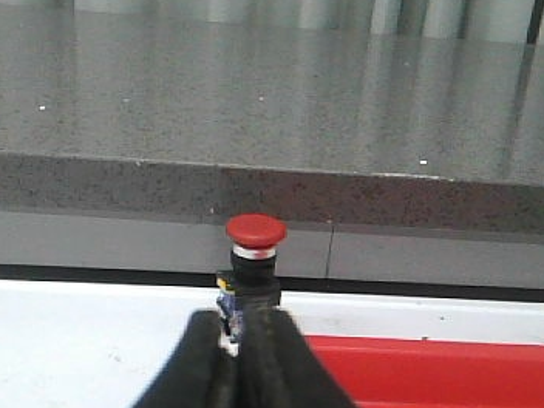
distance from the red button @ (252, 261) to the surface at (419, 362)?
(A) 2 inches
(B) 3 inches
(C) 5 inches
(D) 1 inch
(C)
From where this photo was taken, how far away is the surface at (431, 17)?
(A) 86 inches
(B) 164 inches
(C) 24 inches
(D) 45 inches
(D)
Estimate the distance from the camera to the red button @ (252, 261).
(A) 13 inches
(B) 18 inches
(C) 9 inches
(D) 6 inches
(B)
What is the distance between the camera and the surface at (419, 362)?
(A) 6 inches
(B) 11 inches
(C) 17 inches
(C)
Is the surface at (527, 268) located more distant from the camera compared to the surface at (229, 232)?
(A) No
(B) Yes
(B)
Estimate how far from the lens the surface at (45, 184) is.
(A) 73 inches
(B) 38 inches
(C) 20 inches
(C)
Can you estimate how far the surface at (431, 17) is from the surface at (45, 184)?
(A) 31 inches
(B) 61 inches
(A)
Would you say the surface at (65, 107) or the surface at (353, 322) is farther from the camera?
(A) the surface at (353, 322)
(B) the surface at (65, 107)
(B)
